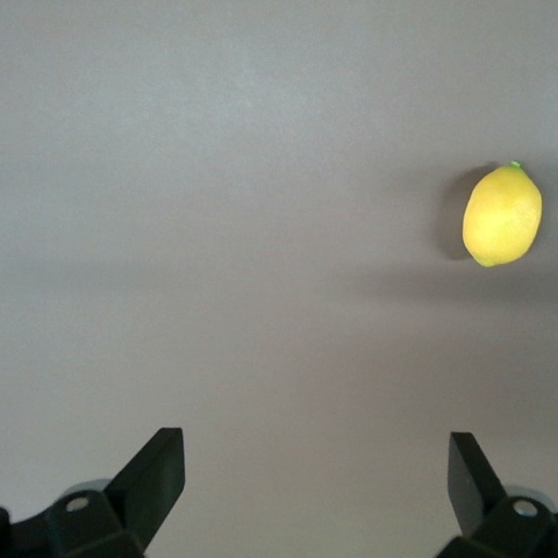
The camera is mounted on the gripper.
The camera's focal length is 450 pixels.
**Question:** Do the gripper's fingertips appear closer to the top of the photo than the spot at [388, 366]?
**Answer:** No.

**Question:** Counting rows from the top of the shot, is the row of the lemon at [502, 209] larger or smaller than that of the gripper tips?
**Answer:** Smaller.

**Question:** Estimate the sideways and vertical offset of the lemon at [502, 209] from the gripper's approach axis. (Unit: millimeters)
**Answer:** 140 millimeters right, 105 millimeters up.

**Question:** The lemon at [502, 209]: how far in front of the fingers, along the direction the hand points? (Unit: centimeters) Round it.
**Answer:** About 22 centimeters.

